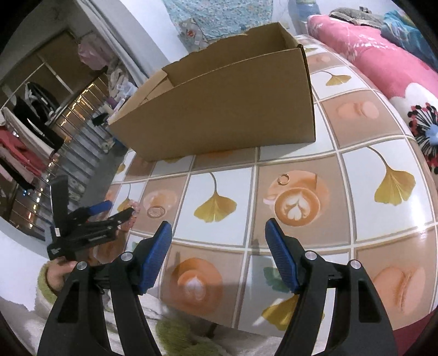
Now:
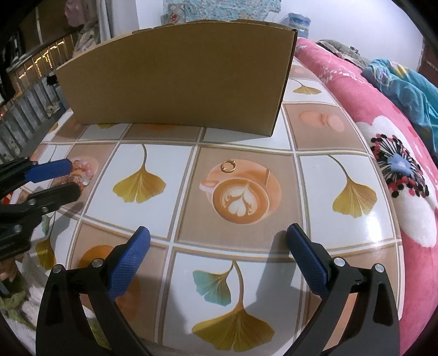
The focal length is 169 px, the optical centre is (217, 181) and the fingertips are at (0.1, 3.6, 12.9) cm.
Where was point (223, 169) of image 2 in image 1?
[280, 183]
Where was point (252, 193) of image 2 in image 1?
[305, 199]
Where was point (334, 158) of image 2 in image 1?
[373, 149]
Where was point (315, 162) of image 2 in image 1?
[356, 157]
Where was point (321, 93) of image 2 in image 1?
[351, 79]
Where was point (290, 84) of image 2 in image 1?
[321, 77]
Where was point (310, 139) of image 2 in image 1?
[349, 134]
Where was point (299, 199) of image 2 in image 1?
[345, 196]
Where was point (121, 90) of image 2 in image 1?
[177, 133]
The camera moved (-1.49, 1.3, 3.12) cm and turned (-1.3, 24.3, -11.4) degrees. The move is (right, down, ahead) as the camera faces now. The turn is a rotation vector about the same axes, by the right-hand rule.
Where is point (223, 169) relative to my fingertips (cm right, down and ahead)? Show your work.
Match in image 1: (280, 183)
Lens distortion: too large to triangulate
Depth by eye: about 14.6 cm
Right of the camera = (x - centre x) * depth / focal length = (223 - 217) * 14.6 / 169 = 0.5 cm
Down from the camera = (y - centre y) * depth / focal length = (169 - 181) * 14.6 / 169 = -1.0 cm
Offset = (right, down, depth) - fingertips = (0.5, -1.0, 14.6) - (0.1, 3.6, 12.9) = (0.4, -4.6, 1.7) cm
Would the fingertips close on that exact spot? no
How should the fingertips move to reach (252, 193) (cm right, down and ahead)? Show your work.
Match in image 1: (305, 199)
Lens distortion: too large to triangulate
Depth by eye: about 13.2 cm
Right of the camera = (x - centre x) * depth / focal length = (252 - 217) * 13.2 / 169 = 2.7 cm
Down from the camera = (y - centre y) * depth / focal length = (193 - 181) * 13.2 / 169 = 0.9 cm
Offset = (right, down, depth) - fingertips = (2.7, 0.9, 13.2) - (0.1, 3.6, 12.9) = (2.6, -2.7, 0.3) cm
Would the fingertips close on that exact spot? no
